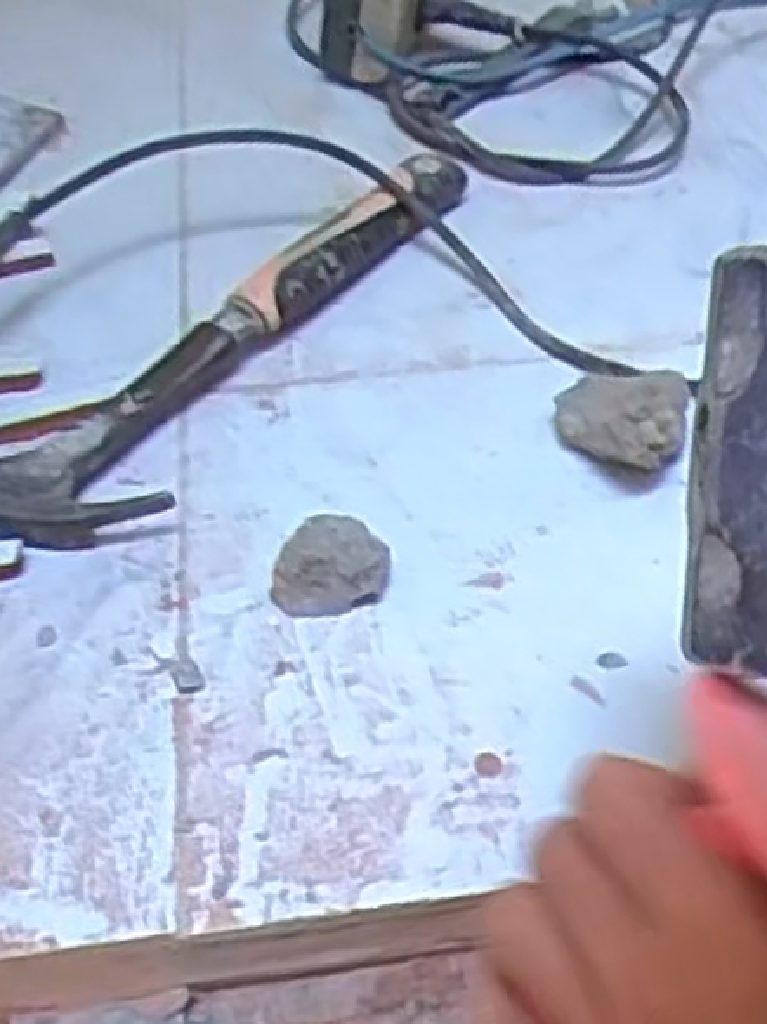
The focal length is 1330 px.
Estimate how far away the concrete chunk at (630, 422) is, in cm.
54.6
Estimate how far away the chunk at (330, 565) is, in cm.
50.1
